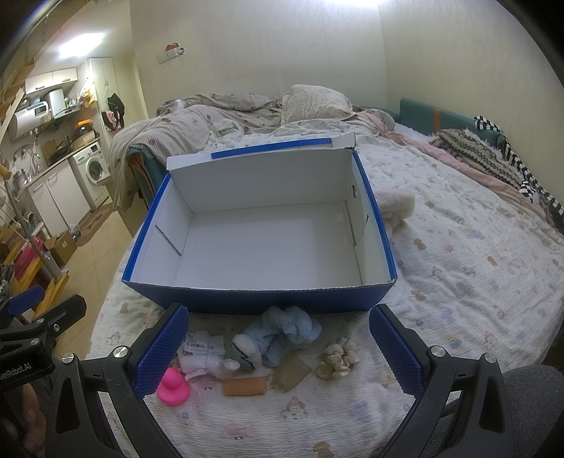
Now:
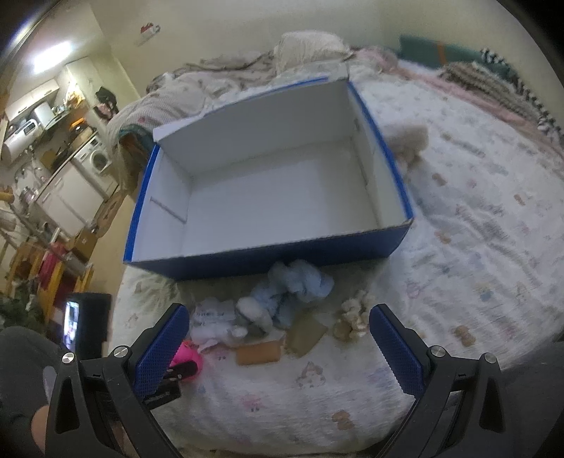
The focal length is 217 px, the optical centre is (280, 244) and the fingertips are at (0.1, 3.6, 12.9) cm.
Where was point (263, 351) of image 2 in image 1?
[250, 384]
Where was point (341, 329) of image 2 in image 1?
[324, 370]
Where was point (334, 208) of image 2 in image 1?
[324, 264]
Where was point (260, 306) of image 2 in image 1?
[254, 343]
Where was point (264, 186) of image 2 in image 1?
[261, 235]
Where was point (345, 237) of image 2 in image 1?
[336, 290]
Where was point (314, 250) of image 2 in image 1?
[309, 299]
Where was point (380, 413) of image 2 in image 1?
[358, 444]
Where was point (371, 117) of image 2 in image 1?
[370, 188]
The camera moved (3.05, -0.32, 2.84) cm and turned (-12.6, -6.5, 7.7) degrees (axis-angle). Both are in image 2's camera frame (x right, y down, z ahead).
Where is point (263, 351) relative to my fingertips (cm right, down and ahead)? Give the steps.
Match in image 1: (250, 384)
Lens distortion: large, but it mostly cancels out here
Without the rotation = (250, 384) rotated by (12.6, 6.5, -7.7) degrees = (291, 324)
Disparity in x = 291 - 263 = 28 px
Pixels from centre = 291 - 280 = 11 px
Depth = (focal length × move right - pixels from centre × move ahead) / disparity = (217 × 3.05 - 11 × 2.84) / 28 = (661.85 - 31.24) / 28 = 630.61 / 28 = 22.5 cm
Right of the camera ≈ -2.0 cm
Down from the camera ≈ 12.2 cm
Offset = (right, down, depth) - fingertips = (-2.0, 12.2, 22.5) - (0.1, 3.6, 12.9) = (-2.1, 8.6, 9.6) cm
If I closed now, would that point be between the fingertips? no
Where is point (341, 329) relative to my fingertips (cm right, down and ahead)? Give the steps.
Match in image 1: (324, 370)
Lens distortion: too large to triangulate
Estimated depth ≈ 21.9 cm
Right of the camera ≈ 6.7 cm
Down from the camera ≈ 9.4 cm
Offset = (right, down, depth) - fingertips = (6.7, 9.4, 21.9) - (0.1, 3.6, 12.9) = (6.6, 5.8, 9.0) cm
If I closed now, would that point be between the fingertips? no
